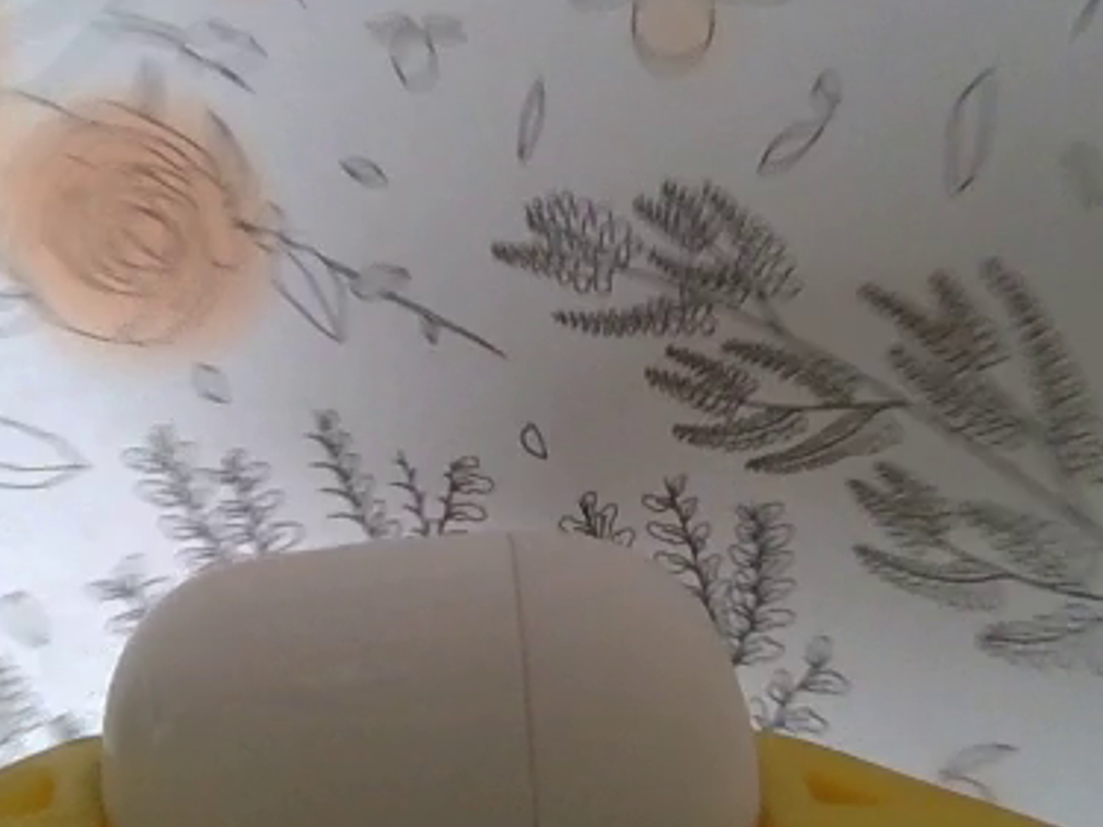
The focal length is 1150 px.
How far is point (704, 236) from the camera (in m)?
0.129
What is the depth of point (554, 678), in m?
0.071
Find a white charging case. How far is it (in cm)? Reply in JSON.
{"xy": [430, 781], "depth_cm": 6.9}
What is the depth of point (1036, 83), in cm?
12.5
